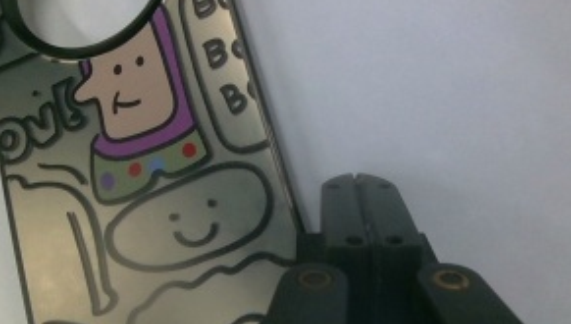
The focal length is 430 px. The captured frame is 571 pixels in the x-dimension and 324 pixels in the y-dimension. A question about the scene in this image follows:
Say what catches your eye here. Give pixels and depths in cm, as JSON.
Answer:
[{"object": "case", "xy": [138, 193], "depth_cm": 10.9}]

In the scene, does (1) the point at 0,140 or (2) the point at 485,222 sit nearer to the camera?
(2) the point at 485,222

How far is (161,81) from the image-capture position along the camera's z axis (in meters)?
0.11

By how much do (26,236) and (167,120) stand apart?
50 millimetres

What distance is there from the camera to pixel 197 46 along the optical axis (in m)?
0.11

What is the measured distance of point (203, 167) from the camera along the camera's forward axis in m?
0.10

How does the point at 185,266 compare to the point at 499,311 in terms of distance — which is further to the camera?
the point at 185,266

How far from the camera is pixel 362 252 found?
0.07 m

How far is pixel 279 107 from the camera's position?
0.11m

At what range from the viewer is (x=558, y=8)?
106mm

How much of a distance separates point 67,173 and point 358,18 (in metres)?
0.09

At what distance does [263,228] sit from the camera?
0.10 m

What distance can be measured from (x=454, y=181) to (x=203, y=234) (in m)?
0.06

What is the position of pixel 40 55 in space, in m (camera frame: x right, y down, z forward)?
(-0.070, -0.030, 0.128)

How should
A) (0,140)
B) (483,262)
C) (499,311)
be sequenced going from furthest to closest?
(0,140)
(483,262)
(499,311)

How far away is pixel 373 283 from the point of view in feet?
0.25

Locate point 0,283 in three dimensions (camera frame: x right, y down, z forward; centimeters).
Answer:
(-9.0, 3.9, 13.9)
